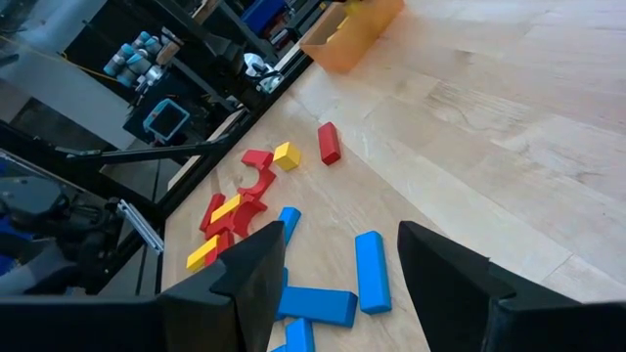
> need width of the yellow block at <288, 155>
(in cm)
4.8 centimeters
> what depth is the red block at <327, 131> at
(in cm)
47.6 centimeters
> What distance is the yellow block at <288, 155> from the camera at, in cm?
49.7 centimeters
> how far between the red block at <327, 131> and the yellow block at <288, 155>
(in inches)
2.9 inches
